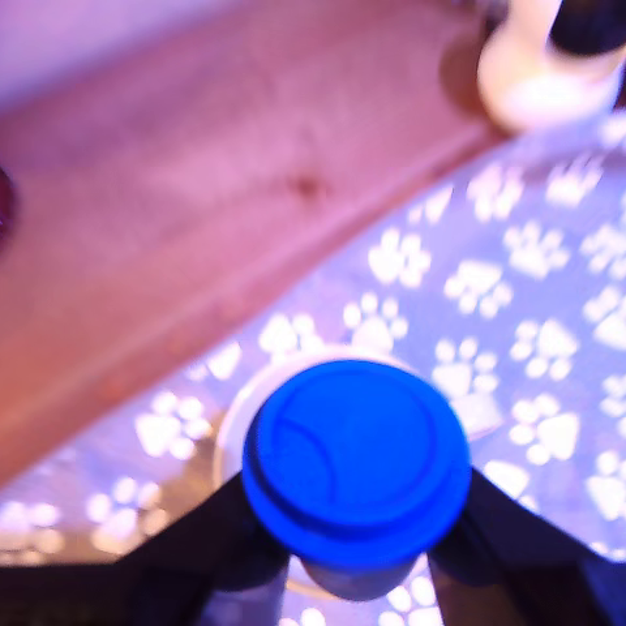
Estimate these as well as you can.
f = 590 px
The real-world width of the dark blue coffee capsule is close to 0.032 metres.
